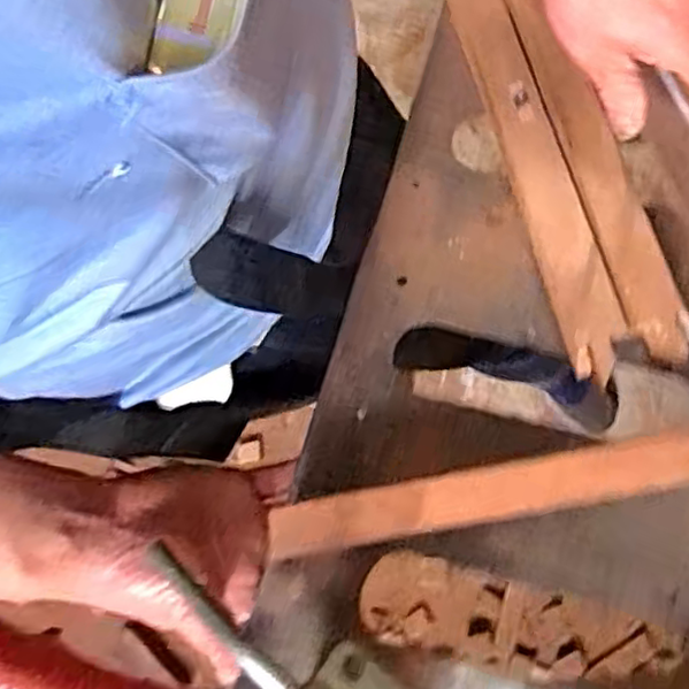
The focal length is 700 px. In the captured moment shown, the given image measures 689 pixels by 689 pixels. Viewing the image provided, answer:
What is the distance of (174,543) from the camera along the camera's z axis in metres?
0.481

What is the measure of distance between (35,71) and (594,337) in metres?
0.302

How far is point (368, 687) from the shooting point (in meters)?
0.438

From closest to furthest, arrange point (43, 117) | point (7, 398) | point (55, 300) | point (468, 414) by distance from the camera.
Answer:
point (43, 117) < point (55, 300) < point (7, 398) < point (468, 414)

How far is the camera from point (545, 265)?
410mm

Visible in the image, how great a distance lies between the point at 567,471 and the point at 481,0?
0.308 metres

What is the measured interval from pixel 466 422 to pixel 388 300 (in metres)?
0.091

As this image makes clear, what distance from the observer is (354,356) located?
46.6 centimetres

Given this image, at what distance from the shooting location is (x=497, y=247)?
0.443 meters

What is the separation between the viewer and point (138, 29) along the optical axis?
0.664 feet

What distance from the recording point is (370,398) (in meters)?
0.458

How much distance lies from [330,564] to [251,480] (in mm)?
97

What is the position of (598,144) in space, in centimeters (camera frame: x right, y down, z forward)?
(15.6, -12.2, 39.5)

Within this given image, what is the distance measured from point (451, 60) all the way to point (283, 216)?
195 millimetres

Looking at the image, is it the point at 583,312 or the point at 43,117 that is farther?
the point at 583,312

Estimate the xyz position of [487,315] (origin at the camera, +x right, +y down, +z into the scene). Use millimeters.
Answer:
(92, -19, 443)

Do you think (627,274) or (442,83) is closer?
(627,274)

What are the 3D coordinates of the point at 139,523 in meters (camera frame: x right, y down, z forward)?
(-0.105, 0.092, 0.485)

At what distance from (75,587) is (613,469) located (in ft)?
0.985

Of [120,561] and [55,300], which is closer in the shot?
[55,300]

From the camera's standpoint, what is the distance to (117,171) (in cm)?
23.8

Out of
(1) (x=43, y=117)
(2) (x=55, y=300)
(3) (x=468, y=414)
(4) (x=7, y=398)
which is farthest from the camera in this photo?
(3) (x=468, y=414)

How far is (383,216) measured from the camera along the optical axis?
476 mm
